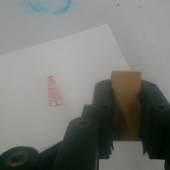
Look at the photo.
Estimate the camera's range to the point at x=23, y=99. Report lengths in cm.
Answer:
18.9 cm
Camera distance of the white paper sheet at x=27, y=111 in cm?
Answer:
18.5 cm
15 cm — is the small tan wooden stamp block at x=125, y=103 closer than that to the camera?
Answer:
yes
